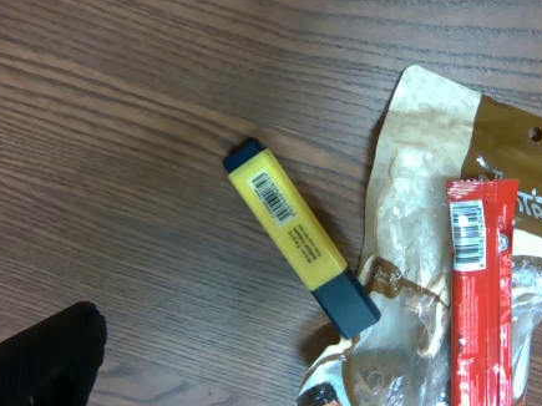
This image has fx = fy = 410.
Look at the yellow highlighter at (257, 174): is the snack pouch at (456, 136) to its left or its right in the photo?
right

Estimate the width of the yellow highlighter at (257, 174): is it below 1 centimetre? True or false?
false

